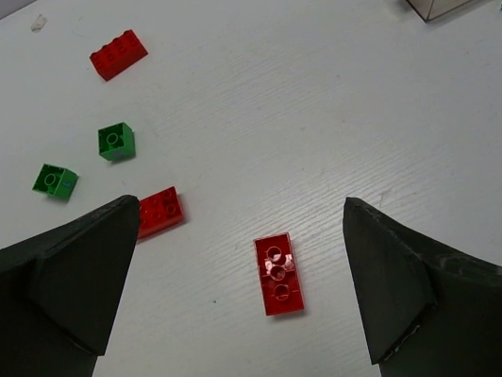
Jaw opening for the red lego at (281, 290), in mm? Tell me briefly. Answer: Probably around 31 mm.
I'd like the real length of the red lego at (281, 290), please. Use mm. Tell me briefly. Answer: It's 62 mm long.
